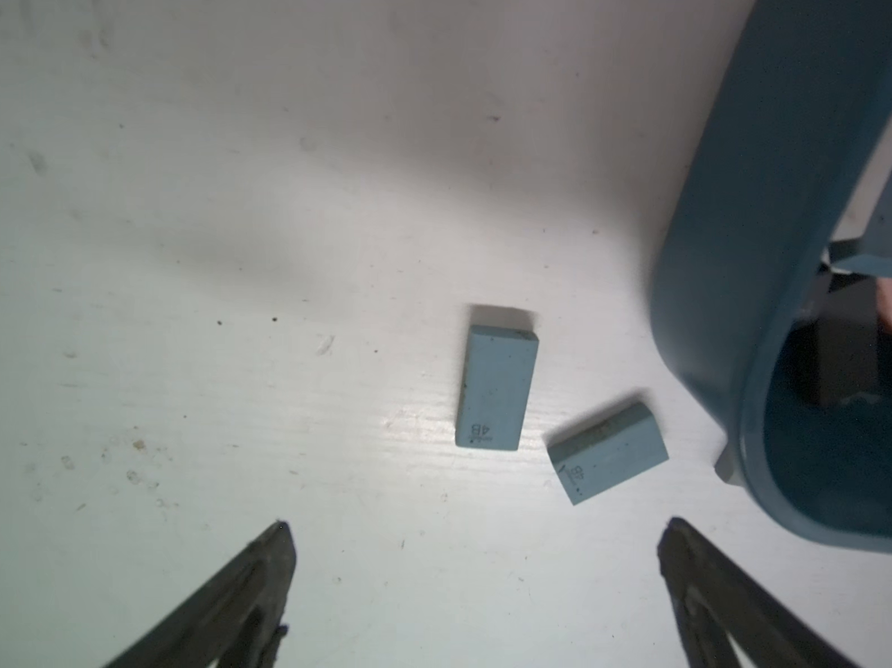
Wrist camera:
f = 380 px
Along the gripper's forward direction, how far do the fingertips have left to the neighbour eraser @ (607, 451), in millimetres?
approx. 52 millimetres
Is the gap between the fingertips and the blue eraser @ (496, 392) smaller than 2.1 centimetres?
no
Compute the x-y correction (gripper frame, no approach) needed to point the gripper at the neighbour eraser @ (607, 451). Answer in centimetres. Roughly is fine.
right 5 centimetres, down 2 centimetres
